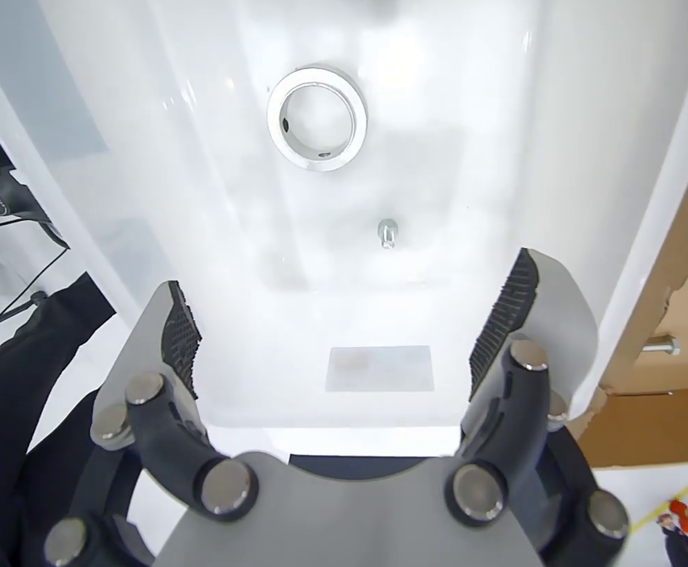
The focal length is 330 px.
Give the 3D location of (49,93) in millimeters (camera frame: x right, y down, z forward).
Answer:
(-162, -103, 172)

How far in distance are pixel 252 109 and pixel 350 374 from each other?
0.504ft

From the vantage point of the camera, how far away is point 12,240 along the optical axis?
116.7 centimetres

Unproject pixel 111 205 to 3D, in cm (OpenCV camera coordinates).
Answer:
(-15.3, -5.1, 21.5)

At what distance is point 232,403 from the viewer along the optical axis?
0.194 m

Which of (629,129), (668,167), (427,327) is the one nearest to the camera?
(668,167)

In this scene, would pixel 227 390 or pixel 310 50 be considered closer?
pixel 310 50

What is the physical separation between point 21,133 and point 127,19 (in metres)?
0.097

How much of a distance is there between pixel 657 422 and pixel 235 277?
37.6 cm

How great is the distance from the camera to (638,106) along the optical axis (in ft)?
0.488

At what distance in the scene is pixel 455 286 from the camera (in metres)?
0.234

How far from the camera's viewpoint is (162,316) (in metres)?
0.104

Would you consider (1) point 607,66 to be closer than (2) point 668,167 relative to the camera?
No

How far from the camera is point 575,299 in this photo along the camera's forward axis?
90 millimetres

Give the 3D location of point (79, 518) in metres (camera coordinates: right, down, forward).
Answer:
(-0.054, 0.048, 0.067)

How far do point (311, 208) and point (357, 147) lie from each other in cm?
5.4

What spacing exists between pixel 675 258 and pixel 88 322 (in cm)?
106.8

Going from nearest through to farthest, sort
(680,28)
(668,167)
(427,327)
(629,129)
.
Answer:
1. (668,167)
2. (680,28)
3. (629,129)
4. (427,327)

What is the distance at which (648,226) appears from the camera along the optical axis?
90mm

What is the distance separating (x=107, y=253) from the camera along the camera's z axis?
0.407ft

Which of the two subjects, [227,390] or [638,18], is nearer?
[638,18]

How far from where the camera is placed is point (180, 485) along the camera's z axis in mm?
65

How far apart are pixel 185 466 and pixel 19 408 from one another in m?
0.838
